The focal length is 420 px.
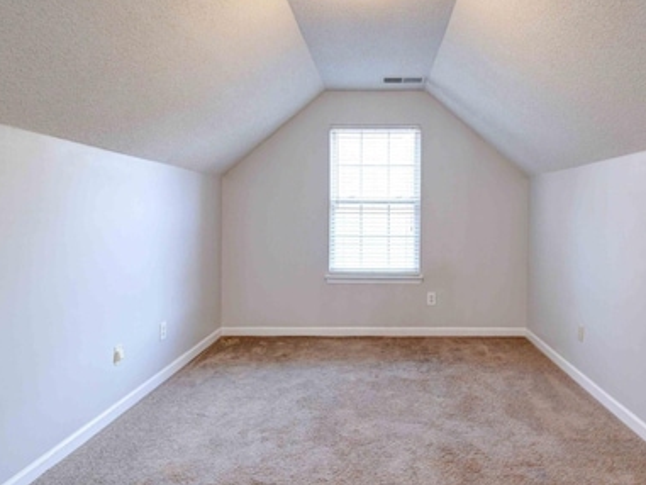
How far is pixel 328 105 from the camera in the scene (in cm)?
411

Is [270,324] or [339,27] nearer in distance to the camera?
[339,27]

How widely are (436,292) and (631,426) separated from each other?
2.04 m

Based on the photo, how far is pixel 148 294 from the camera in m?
3.12

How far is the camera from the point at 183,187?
3626 millimetres

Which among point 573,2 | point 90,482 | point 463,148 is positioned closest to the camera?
point 573,2

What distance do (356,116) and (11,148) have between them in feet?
9.25

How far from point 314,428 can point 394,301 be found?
1.90m

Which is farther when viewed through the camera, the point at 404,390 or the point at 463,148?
the point at 463,148

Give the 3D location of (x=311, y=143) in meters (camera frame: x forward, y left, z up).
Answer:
(4.16, 0.09, 0.99)

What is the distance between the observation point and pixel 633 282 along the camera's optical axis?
226 cm

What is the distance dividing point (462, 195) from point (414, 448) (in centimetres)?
254

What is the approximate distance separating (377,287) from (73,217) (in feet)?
8.66

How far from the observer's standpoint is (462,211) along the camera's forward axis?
4.02 meters

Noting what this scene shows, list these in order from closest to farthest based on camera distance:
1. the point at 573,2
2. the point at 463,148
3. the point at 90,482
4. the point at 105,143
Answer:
the point at 573,2, the point at 90,482, the point at 105,143, the point at 463,148

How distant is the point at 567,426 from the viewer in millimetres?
2317

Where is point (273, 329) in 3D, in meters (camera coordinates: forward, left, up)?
(4.32, 0.45, -0.86)

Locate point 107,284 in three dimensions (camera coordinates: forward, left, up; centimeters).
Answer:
(269, 124, -24)

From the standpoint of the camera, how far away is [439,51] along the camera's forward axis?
2.88 m

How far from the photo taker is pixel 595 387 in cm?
264

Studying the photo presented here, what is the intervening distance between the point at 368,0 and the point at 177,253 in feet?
7.74

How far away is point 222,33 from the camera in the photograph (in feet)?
7.35
